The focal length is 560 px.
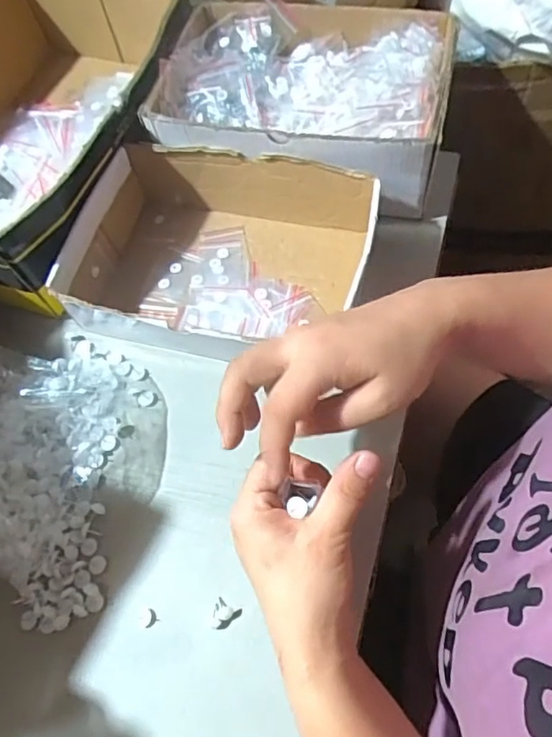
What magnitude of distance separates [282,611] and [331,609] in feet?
0.085

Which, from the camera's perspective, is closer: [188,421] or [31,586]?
[31,586]

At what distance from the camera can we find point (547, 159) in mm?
623

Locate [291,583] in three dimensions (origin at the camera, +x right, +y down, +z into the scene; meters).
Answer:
(0.008, 0.114, 0.296)

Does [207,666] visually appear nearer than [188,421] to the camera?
Yes

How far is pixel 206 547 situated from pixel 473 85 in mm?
492

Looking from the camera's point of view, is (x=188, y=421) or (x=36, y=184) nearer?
(x=188, y=421)

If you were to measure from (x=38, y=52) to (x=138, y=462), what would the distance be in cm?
51.0

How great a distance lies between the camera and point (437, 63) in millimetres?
483

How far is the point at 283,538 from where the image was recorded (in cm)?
30.8

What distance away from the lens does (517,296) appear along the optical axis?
33.2cm

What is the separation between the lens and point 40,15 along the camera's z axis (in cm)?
62.0

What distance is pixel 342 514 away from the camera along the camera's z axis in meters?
0.303

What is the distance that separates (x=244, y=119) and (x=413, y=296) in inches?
11.53

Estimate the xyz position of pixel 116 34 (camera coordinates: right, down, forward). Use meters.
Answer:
(-0.176, -0.367, 0.613)

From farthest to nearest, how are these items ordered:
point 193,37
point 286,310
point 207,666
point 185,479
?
point 193,37 > point 286,310 > point 185,479 > point 207,666

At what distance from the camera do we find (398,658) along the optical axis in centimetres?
50.7

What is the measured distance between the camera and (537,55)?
509 mm

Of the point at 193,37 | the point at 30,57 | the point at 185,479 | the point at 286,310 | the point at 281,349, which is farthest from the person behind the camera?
the point at 30,57

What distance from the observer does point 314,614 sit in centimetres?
29.0

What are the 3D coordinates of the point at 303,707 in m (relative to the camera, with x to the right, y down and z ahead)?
(0.014, 0.173, 0.284)

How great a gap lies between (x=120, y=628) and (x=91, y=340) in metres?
0.236

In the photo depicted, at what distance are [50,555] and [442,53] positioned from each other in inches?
20.45
